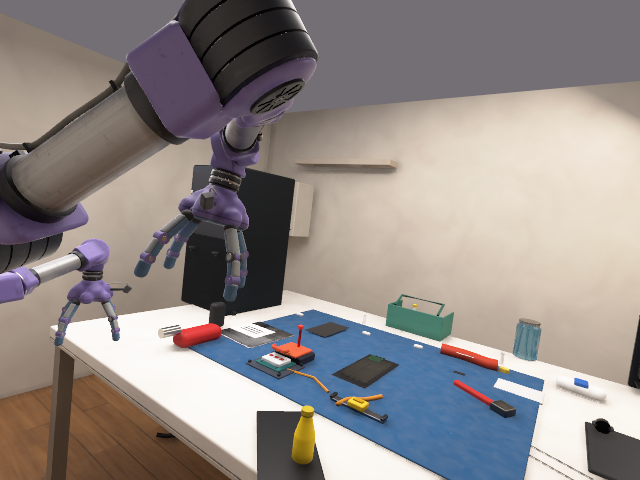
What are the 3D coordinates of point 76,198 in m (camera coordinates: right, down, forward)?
(-0.257, -0.044, 0.380)

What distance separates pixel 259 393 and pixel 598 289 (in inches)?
86.64

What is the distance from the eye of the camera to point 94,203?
2547 millimetres

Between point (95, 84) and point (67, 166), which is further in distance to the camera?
point (95, 84)

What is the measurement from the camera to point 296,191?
128.42 inches

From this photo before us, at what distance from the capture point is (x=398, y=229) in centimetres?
300.7

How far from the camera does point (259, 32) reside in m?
0.28

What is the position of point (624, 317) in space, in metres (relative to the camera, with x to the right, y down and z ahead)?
(1.836, 0.467, 2.169)

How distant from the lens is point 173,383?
1.23 metres

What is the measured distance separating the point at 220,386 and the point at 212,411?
0.16 m

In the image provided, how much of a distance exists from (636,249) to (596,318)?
0.47 meters

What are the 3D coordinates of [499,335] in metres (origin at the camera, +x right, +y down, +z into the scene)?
(1.276, 0.679, 2.558)

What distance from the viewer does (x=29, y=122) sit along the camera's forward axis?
2193 mm

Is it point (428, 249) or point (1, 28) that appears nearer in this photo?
point (1, 28)

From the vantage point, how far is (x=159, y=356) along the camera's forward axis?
1.43m

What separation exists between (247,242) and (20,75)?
1.67 metres

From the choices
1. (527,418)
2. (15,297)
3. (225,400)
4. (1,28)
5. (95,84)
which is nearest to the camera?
(15,297)

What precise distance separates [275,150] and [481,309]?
8.201ft

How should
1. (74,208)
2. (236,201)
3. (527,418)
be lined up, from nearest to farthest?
(74,208)
(236,201)
(527,418)

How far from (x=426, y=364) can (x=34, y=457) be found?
2006mm

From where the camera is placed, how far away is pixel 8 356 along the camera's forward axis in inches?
89.09

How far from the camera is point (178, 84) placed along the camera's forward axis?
12.10 inches

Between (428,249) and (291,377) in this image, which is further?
(428,249)
